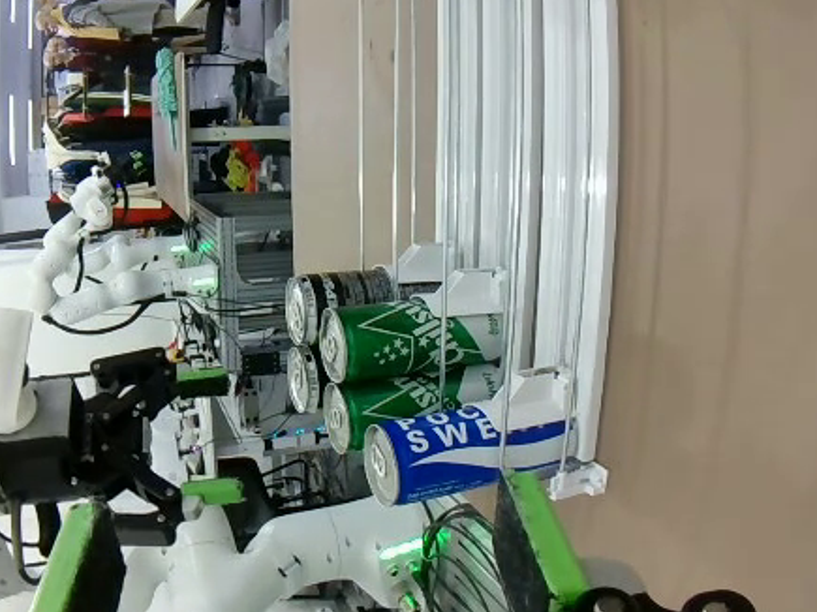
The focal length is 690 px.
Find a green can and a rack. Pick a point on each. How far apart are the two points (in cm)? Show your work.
Green can: at (385, 340), depth ≈ 46.1 cm
Rack: at (491, 124), depth ≈ 49.0 cm
Gap in the image plane ≈ 18.1 cm
Depth gap = 49.0 − 46.1 = 2.9 cm
Straight-line distance = √(gap in the image plane² + depth gap²) = √(18.1² + 2.9²) = 18.3 cm
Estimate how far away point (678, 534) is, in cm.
35.4
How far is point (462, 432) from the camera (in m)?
0.41
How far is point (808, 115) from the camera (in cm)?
24.8
